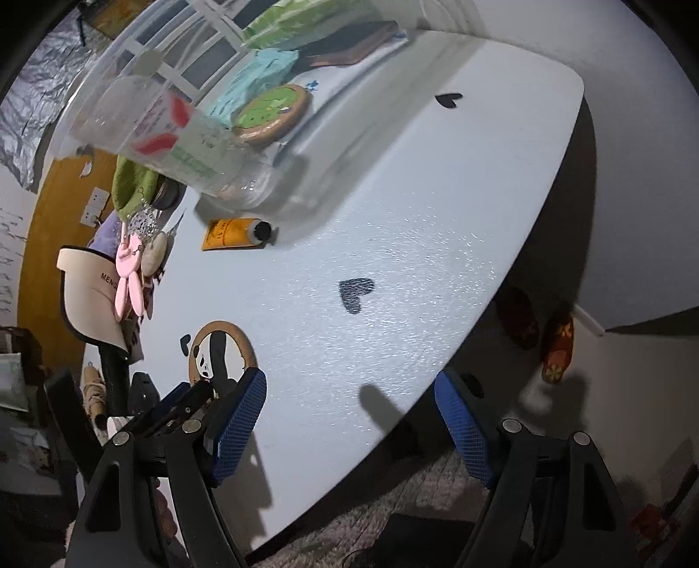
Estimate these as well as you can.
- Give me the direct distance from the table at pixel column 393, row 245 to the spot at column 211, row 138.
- 6.8 in
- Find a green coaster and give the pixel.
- column 273, row 109
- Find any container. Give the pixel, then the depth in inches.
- column 175, row 114, 5.2 in
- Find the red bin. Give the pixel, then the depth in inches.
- I can't see the red bin here.
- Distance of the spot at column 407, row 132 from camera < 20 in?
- Yes
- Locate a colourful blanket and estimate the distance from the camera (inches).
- This image doesn't seem to have a colourful blanket in it.
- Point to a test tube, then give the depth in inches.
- I can't find the test tube in this picture.
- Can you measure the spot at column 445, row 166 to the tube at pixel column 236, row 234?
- 7.3 in
